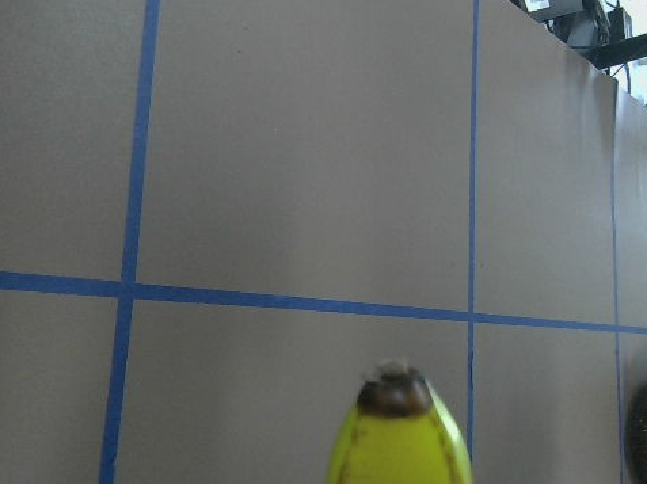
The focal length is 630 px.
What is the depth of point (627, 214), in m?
1.02
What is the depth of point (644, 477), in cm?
95.8
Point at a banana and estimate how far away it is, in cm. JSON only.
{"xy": [399, 480], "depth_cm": 12.7}
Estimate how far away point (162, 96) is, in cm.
42.7
